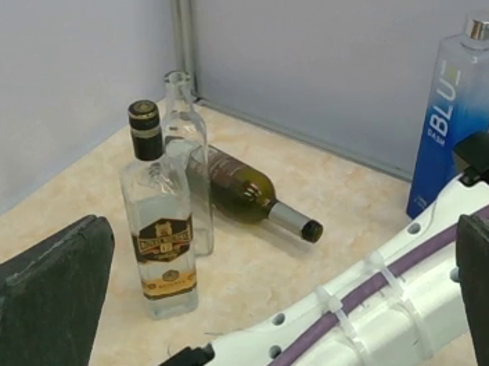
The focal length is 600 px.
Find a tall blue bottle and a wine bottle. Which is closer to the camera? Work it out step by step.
Tall blue bottle: at (473, 60), depth ≈ 66.8 cm
Wine bottle: at (244, 198), depth ≈ 80.2 cm
Comparison: 66.8 < 80.2
Answer: tall blue bottle
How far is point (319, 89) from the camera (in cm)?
100.6
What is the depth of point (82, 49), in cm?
90.3
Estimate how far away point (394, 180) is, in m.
0.917
